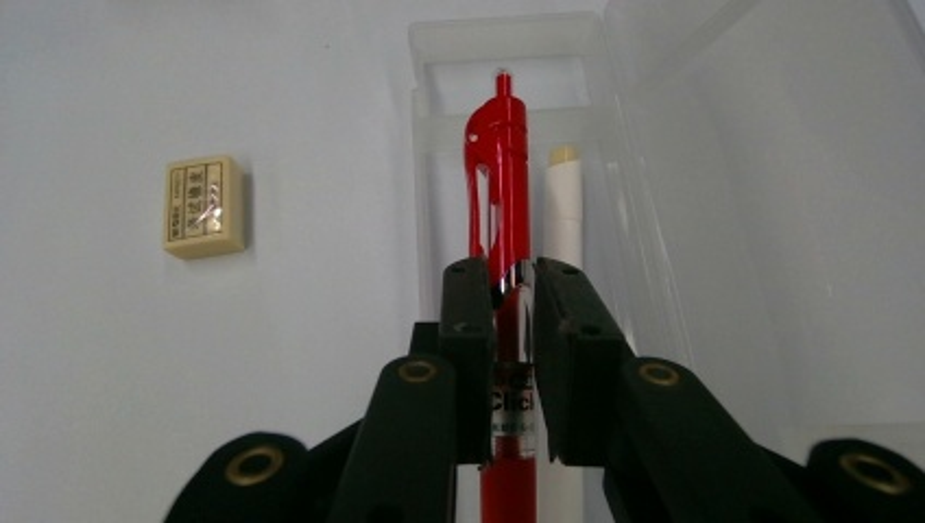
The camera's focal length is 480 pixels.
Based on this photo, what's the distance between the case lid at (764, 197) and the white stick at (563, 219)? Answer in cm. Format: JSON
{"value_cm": 7.8}
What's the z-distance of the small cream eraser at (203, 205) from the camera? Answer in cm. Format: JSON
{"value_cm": 15.8}
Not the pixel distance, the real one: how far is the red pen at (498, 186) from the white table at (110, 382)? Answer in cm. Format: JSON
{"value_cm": 14.5}
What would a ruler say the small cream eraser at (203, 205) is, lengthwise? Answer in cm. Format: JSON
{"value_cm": 3.4}
